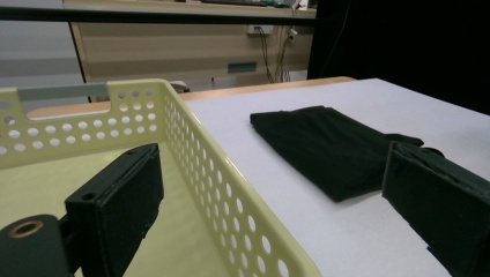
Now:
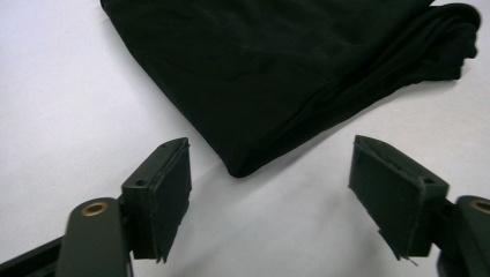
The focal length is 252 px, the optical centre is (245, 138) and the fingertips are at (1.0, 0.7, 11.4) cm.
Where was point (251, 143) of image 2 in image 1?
[345, 184]
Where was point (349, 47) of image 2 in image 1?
[381, 157]
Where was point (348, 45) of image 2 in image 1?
[381, 156]
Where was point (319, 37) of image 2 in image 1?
[365, 151]
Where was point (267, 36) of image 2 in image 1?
[339, 148]
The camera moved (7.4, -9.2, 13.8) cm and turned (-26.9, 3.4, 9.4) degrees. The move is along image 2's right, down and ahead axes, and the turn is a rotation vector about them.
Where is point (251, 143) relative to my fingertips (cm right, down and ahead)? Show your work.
Match in image 1: (345, 184)
Lens distortion: small
Corrected for the turn = (345, 184) rotated by (26.9, -3.4, -9.4) degrees = (328, 47)
Disparity in y = 47 - 143 = -96 px
Pixels from centre = 47 - 138 = -91 px
Depth = (focal length · move down - pixels from centre · move ahead) / disparity = (252 · (-9.2) - (-91) · 13.8) / (-96) = (-2318.4 - (-1255.8)) / (-96) = -1062.6 / (-96) = 11.1 cm
Right of the camera = (x - centre x) · depth / focal length = (251 - 245) · 11.1 / 252 = 0.3 cm
Down from the camera = (y - centre y) · depth / focal length = (143 - 138) · 11.1 / 252 = 0.2 cm
Offset = (right, down, depth) - fingertips = (0.3, 0.2, 11.1) - (1.0, 0.7, 11.4) = (-0.7, -0.5, -0.3) cm
Between the fingers? yes
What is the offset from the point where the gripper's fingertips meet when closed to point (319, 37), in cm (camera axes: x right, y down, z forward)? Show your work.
Match in image 1: (365, 151)
Lens distortion: small
Corrected for the turn = (365, 151) rotated by (26.9, -3.4, -9.4) degrees = (349, 7)
Disparity in x = 349 - 319 = 30 px
Pixels from centre = 349 - 245 = 104 px
Depth = (focal length · move right - pixels from centre · move ahead) / disparity = (252 · 7.4 - 104 · 13.8) / 30 = (1864.8 - 1435.2) / 30 = 429.6 / 30 = 14.3 cm
Right of the camera = (x - centre x) · depth / focal length = (319 - 245) · 14.3 / 252 = 4.2 cm
Down from the camera = (y - centre y) · depth / focal length = (37 - 138) · 14.3 / 252 = -5.7 cm
Offset = (right, down, depth) - fingertips = (4.2, -5.7, 14.3) - (1.0, 0.7, 11.4) = (3.2, -6.4, 2.9) cm
Between the fingers? no
